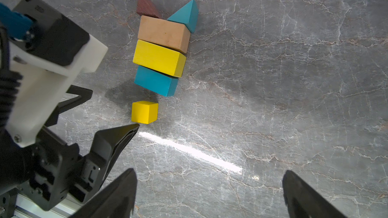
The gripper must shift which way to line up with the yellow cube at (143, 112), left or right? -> Left
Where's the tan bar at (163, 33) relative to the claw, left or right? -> Left
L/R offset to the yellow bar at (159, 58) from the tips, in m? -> Left 0.065 metres
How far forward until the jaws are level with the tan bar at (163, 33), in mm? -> Roughly 138 millimetres
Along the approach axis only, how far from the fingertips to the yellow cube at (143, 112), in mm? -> Roughly 106 millimetres
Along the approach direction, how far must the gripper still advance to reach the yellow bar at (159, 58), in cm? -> Roughly 12.5 centimetres
